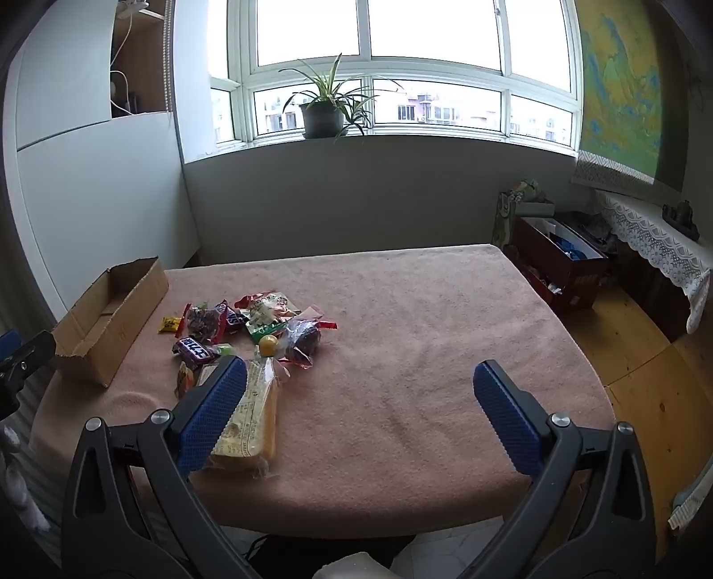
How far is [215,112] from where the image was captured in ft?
3.38

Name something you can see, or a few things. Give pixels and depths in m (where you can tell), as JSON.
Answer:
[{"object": "potted plant", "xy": [323, 111], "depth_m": 0.703}, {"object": "dark red open box", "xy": [561, 262], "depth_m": 0.601}, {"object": "long clear cracker pack", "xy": [252, 418]}]

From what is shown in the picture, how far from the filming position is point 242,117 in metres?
1.24

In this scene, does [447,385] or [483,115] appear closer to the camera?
[447,385]

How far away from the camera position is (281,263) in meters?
0.48

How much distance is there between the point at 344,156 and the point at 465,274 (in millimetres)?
560

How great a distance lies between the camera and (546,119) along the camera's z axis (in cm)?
128.9

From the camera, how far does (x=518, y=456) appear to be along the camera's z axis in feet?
0.20

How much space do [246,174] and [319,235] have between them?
324 millimetres

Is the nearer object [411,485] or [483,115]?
[411,485]

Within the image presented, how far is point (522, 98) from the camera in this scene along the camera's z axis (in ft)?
4.02

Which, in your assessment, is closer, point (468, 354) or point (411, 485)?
point (411, 485)

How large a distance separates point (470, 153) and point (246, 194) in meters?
0.75

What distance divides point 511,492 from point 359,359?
0.21 m

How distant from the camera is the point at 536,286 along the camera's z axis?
707 millimetres

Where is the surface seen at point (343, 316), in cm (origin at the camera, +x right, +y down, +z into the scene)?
(-1.8, 4.4, 35.4)

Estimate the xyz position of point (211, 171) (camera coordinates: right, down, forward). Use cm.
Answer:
(-48.4, -36.8, 76.2)

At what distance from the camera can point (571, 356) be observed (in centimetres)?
24.8
